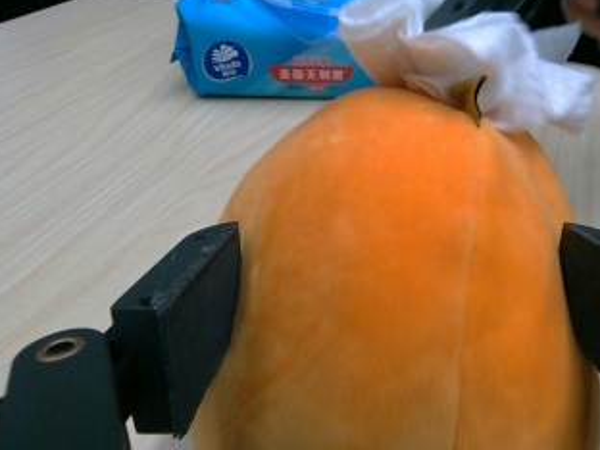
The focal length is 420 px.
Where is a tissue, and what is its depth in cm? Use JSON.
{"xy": [535, 93], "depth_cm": 10.9}
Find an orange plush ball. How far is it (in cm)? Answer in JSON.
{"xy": [404, 349], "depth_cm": 7.0}
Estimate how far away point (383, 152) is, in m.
0.083
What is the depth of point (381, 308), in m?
0.072
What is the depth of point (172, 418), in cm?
6.4
